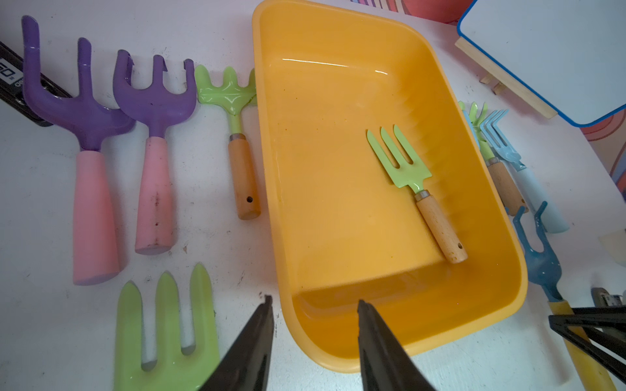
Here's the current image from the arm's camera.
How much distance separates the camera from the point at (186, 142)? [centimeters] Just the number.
23.8
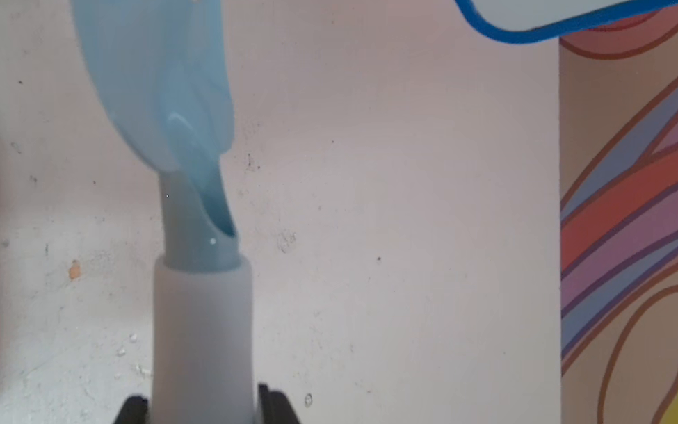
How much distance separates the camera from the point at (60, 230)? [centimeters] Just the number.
14.8
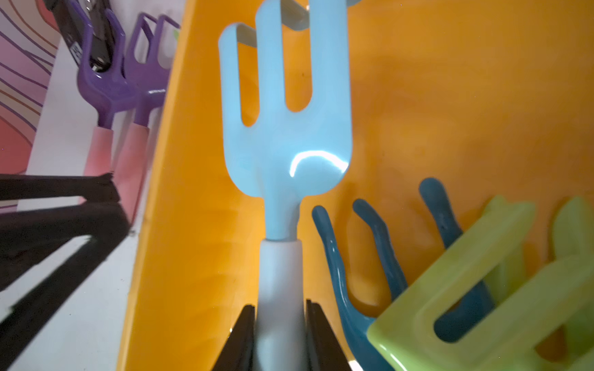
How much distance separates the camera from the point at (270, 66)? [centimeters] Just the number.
9.5
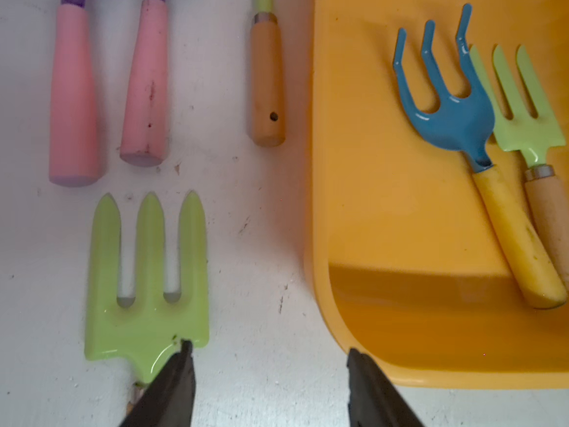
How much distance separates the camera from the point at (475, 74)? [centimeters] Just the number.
26.5
